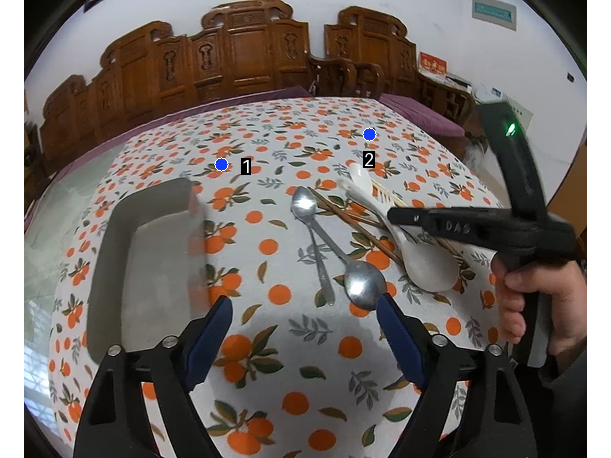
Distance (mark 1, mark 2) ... 31.9 cm
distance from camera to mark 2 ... 42.6 cm
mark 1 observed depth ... 33.5 cm
